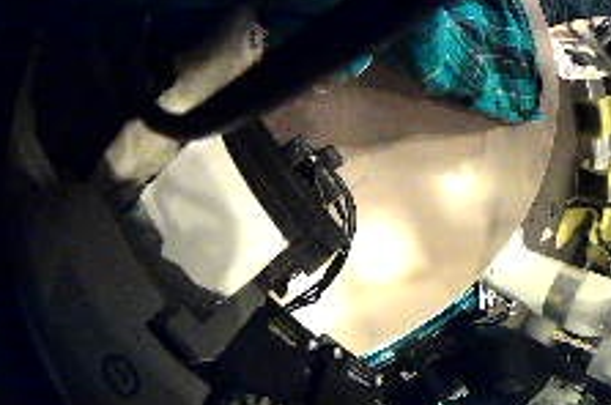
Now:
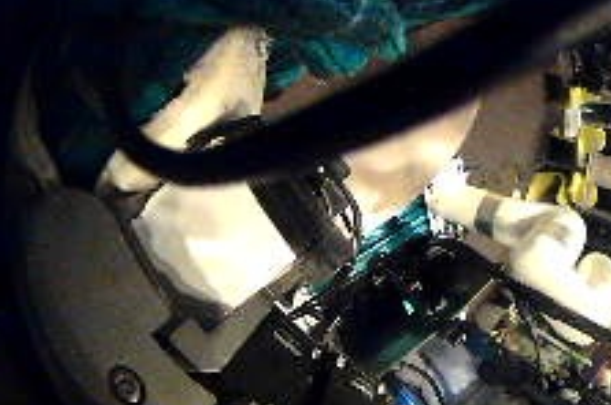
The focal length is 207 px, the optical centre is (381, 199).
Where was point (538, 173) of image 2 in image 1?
[569, 209]
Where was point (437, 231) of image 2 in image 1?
[484, 306]
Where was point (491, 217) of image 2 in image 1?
[568, 302]
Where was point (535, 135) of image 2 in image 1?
[567, 169]
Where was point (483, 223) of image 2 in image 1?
[555, 306]
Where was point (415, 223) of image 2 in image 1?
[465, 304]
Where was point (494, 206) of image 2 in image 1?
[574, 289]
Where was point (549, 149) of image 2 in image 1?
[579, 182]
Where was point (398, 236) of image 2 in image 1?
[440, 317]
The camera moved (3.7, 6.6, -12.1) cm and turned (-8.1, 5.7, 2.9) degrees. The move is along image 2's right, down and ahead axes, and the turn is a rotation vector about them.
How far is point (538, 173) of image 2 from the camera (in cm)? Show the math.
Match in image 1: (569, 209)
Lens distortion: too large to triangulate
Depth by eye ≈ 225.0 cm
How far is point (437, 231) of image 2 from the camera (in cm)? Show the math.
Match in image 1: (484, 306)
Lens distortion: too large to triangulate
Depth by eye ≈ 52.6 cm
